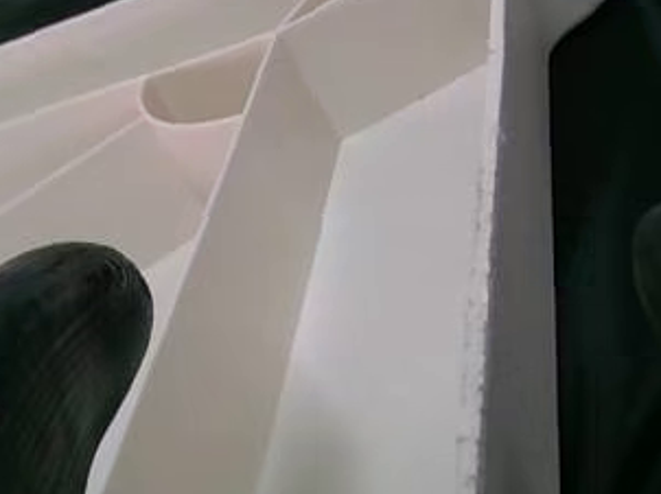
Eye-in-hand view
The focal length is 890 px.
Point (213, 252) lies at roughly 7 inches from the camera.
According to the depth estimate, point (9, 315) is 3 inches from the camera.
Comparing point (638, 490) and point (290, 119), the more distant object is point (290, 119).
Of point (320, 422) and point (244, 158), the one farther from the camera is point (244, 158).
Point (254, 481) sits 6 inches from the camera.
